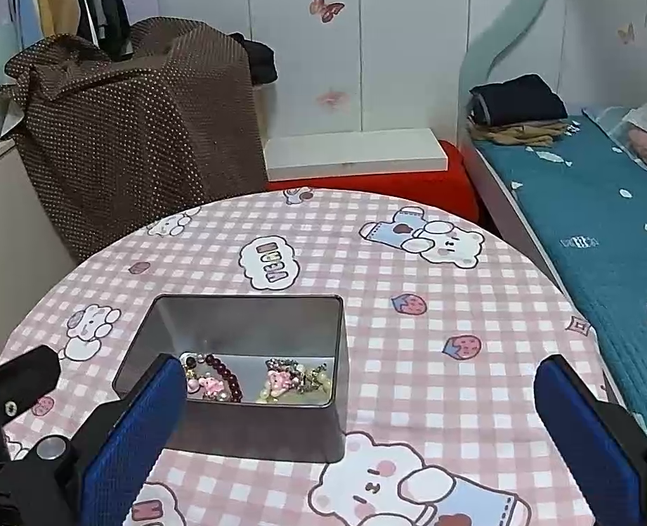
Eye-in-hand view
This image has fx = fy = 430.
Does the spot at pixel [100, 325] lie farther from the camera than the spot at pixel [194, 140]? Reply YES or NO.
NO
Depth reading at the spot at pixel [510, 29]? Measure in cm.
130.5
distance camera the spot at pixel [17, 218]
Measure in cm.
87.5
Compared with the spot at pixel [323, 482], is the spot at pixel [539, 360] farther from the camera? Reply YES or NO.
YES
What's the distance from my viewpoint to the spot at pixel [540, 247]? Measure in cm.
91.6
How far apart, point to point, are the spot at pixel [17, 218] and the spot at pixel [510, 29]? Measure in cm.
166.2
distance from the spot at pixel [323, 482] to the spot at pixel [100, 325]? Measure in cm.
27.2
